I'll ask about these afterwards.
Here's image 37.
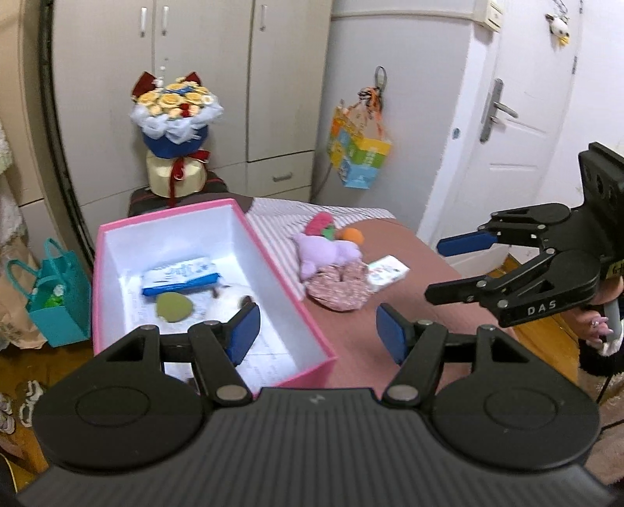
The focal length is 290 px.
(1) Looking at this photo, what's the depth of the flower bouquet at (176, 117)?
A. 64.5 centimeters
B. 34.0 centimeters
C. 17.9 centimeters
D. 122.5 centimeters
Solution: A
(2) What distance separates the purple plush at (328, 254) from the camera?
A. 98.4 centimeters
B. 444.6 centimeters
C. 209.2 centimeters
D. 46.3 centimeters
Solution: D
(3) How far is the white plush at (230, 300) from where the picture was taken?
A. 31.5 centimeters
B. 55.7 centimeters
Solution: A
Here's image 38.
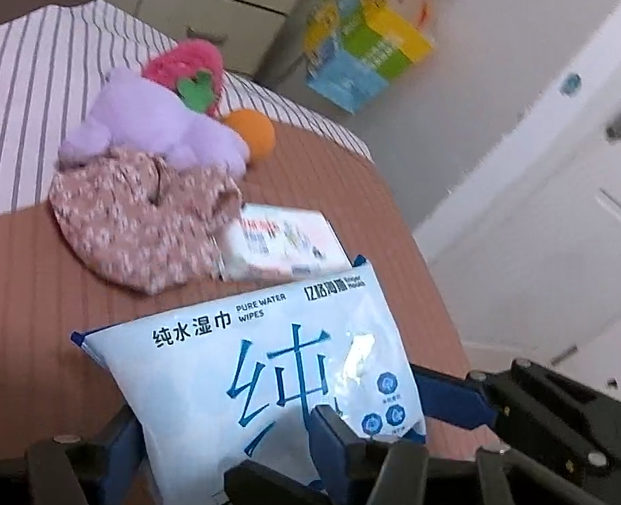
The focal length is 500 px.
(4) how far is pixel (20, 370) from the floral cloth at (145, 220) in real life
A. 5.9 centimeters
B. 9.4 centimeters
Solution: B
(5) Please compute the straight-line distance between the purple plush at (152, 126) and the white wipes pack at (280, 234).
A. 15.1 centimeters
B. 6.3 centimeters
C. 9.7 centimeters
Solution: C
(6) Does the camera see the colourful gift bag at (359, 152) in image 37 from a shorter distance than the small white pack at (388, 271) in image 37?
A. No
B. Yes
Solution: A
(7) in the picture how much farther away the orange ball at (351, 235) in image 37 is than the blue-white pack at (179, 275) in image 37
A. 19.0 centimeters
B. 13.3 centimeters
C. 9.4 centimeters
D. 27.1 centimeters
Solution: B
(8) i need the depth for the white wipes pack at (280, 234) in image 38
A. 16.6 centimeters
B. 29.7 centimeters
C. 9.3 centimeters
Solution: B
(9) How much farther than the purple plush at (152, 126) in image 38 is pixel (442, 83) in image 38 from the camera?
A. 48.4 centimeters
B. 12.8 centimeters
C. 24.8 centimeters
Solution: A
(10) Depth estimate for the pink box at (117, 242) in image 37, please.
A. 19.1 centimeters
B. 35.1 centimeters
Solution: B
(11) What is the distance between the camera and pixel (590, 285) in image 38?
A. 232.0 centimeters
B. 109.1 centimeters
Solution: B
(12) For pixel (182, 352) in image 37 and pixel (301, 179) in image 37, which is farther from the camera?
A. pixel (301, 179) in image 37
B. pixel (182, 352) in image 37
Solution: A
